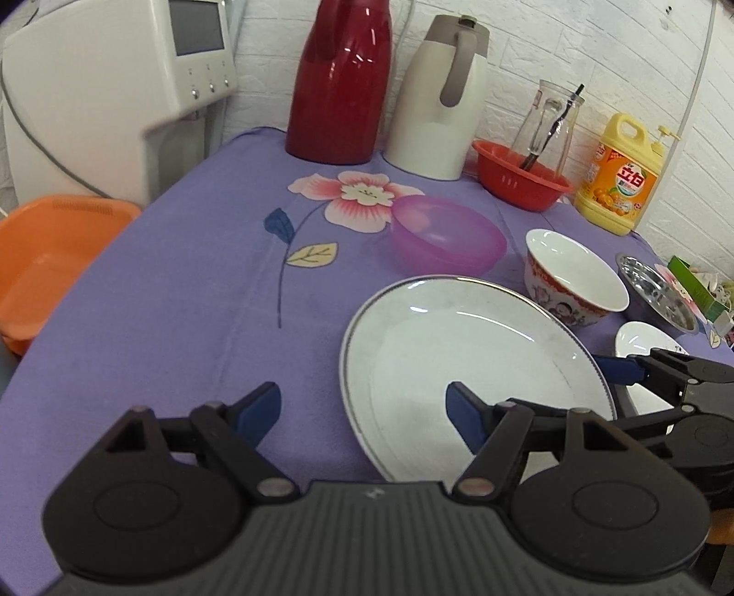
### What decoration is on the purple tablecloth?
Pink flowers with stems and leaves

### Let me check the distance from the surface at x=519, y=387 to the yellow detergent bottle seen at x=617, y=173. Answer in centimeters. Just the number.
56.4

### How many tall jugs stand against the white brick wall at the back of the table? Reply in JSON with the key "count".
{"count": 2}

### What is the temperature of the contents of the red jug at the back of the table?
The photo can't show how hot or cold the jug's contents are.

